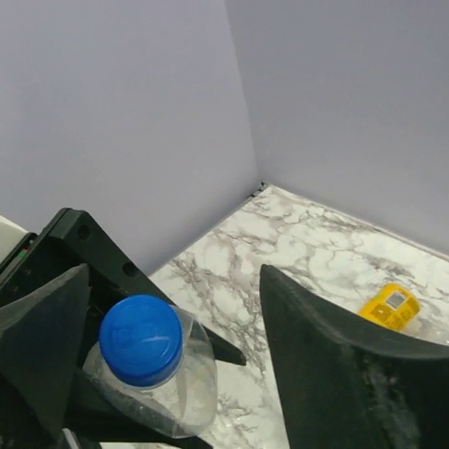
> Edge to edge, how wide is the blue cap (inches)?
1.1
> Which is closer to the camera if you compare the blue cap and the yellow-labelled bottle?
blue cap
